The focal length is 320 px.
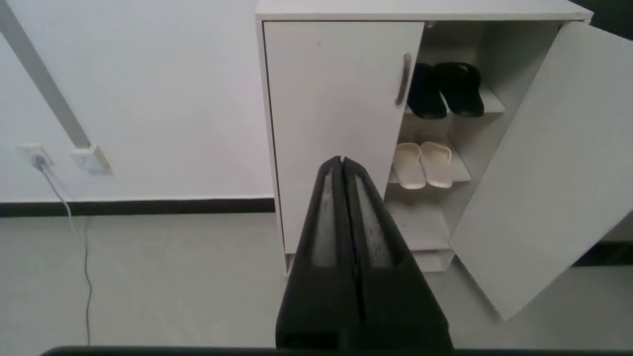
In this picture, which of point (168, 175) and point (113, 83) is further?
point (168, 175)

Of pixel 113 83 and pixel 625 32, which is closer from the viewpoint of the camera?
pixel 625 32

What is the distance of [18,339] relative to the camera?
2.626ft

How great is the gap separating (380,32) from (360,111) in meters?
0.126

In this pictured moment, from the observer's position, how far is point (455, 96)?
627 millimetres

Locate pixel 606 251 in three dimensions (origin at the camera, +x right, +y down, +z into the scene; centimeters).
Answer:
(88.6, 21.0, 95.9)

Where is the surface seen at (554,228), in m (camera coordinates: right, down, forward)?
(0.425, 0.083, 0.561)

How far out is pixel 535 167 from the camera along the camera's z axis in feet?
1.866

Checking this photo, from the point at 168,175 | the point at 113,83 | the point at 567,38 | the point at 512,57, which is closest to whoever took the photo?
the point at 567,38

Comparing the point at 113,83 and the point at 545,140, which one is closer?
the point at 545,140

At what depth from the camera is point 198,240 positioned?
3.220ft

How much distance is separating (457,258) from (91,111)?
3.504 feet

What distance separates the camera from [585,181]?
498mm

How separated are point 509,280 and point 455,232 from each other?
0.547 ft

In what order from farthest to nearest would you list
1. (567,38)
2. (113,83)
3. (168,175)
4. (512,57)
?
(168,175) > (113,83) > (512,57) > (567,38)

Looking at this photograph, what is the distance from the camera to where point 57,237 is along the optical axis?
0.985 metres

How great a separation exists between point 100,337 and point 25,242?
43.9 cm

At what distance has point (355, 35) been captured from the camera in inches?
17.39

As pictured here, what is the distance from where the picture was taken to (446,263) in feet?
2.930

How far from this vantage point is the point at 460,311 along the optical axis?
85.6cm

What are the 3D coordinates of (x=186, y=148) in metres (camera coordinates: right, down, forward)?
(-0.345, -0.090, 0.874)

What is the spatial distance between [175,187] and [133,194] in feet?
0.456

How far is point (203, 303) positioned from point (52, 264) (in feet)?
1.559
